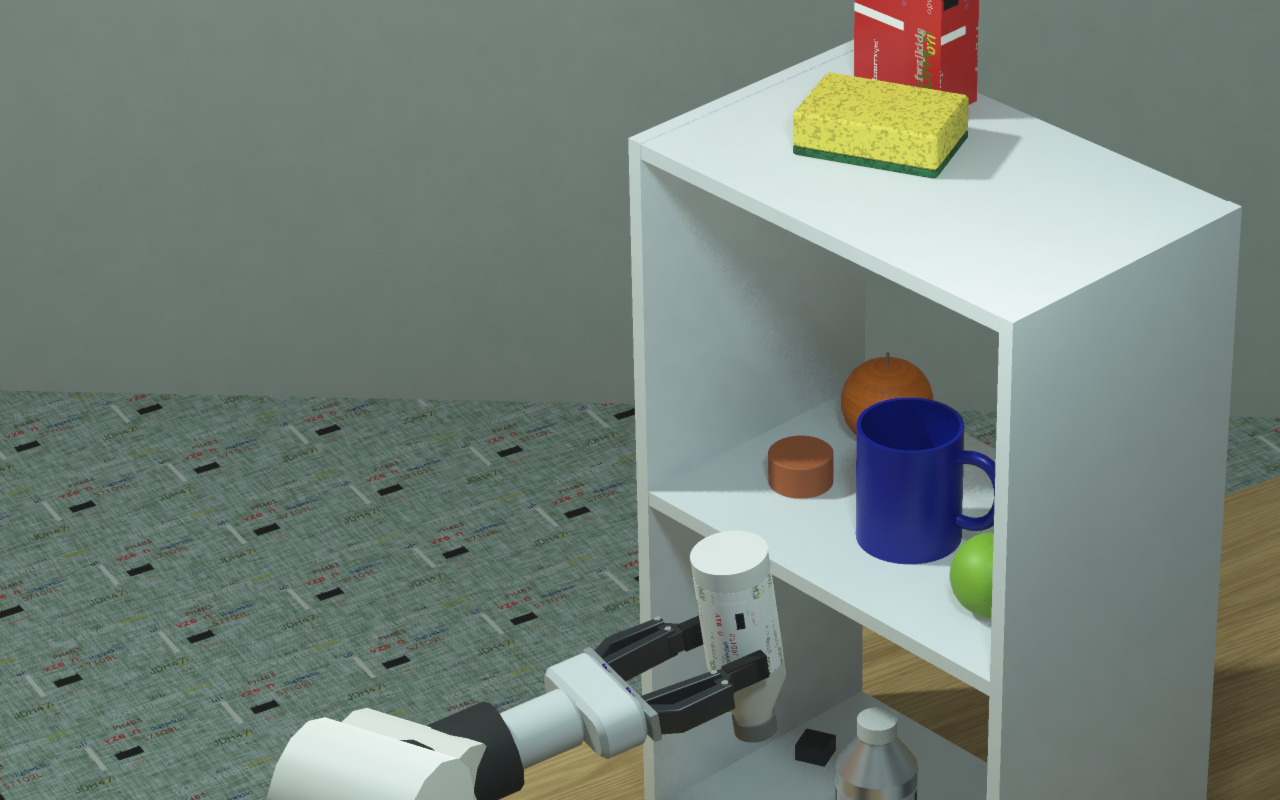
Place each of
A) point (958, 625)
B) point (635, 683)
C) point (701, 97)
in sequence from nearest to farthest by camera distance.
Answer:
point (958, 625) → point (635, 683) → point (701, 97)

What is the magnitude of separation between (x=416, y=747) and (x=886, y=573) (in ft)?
2.297

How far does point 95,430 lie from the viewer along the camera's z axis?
5.432 meters

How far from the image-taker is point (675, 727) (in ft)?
9.035

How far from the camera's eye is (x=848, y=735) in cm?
333.5

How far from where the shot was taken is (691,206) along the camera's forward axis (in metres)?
3.024

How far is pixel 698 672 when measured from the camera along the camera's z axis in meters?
3.232

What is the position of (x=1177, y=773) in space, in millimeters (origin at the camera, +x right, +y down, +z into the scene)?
(395, 274, 3076)

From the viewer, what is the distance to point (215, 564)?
16.900ft

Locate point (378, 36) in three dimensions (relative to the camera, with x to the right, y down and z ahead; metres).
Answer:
(-0.326, -0.453, 5.217)

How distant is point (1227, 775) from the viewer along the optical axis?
3.298 m

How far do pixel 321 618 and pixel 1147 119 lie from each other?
119.3cm

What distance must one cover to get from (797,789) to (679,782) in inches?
3.65

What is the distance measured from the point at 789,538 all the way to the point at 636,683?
1.879 metres

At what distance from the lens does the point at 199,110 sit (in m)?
5.290

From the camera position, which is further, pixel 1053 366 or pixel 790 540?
pixel 790 540
